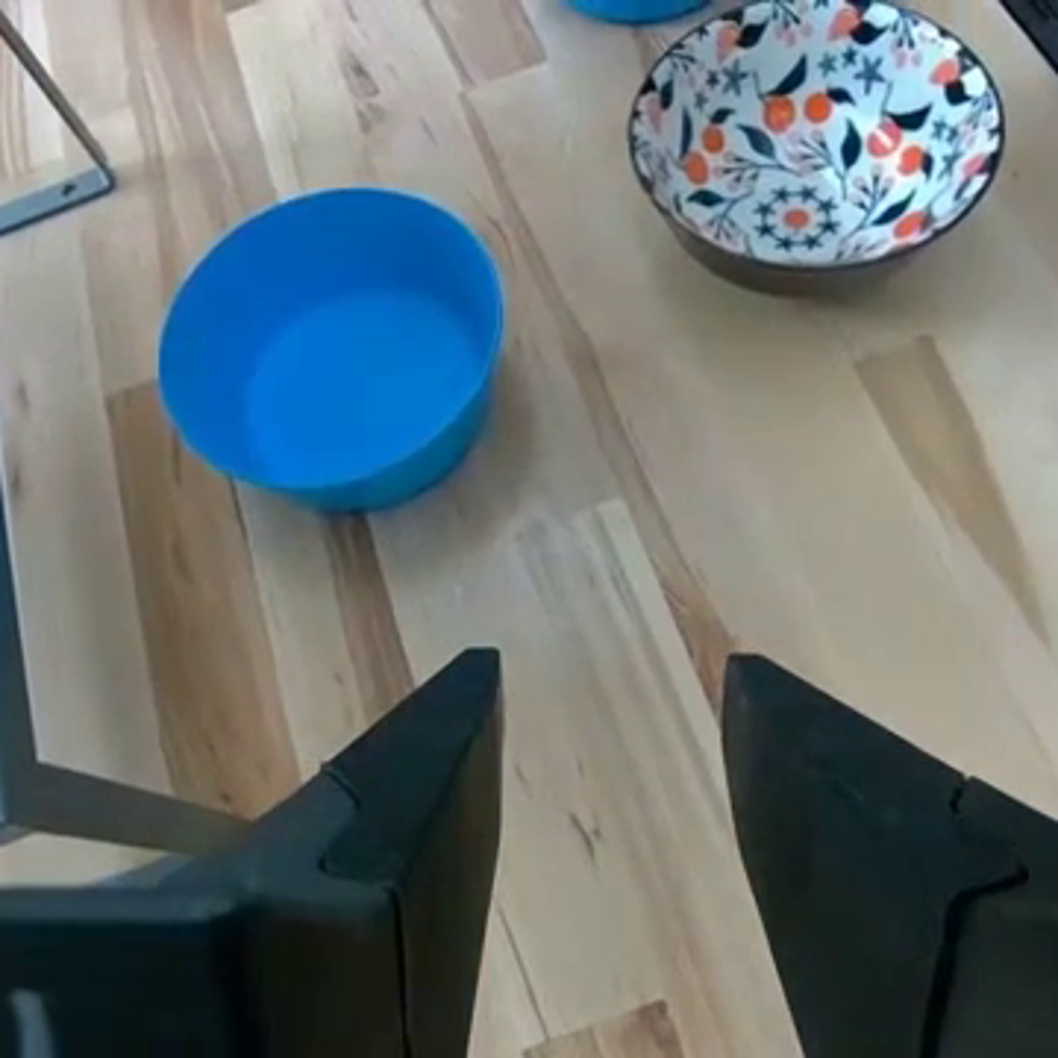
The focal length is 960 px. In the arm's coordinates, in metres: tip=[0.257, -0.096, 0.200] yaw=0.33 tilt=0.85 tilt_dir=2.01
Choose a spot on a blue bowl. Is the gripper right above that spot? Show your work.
Blue bowl: pixel (336, 312)
Going straight down, the gripper lands at: (666, 918)
Error right in the image: about -0.116 m
Error up in the image: about 0.227 m
Image right, in the arm's axes = (cos(yaw), sin(yaw)) = (cos(0.33), sin(0.33)) = (0.946, 0.324)
Image up, in the arm's axes = (-sin(yaw), cos(yaw)) = (-0.324, 0.946)
Move = error right * image right + error up * image up = -0.116 * (0.946, 0.324) + 0.227 * (-0.324, 0.946) = (-0.183, 0.177) m
Goal = tip + move = (0.257, -0.096) + (-0.183, 0.177) = (0.074, 0.081) m
Distance to move = sqrt((-0.183)^2 + 0.177^2) = 0.255 m
Lined up (within 0.02 m)? 0.255 >= 0.02, so no
